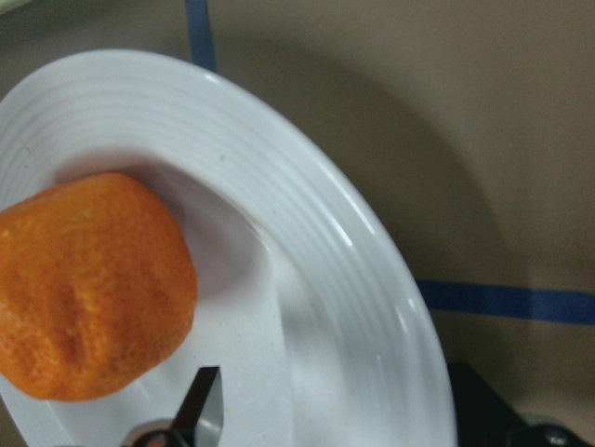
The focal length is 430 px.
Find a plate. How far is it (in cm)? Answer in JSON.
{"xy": [312, 321], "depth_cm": 14.5}
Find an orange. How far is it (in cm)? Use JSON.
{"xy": [98, 277], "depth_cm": 12.3}
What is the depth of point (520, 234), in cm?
12.0
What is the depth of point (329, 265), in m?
0.12
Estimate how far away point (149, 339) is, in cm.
13.0
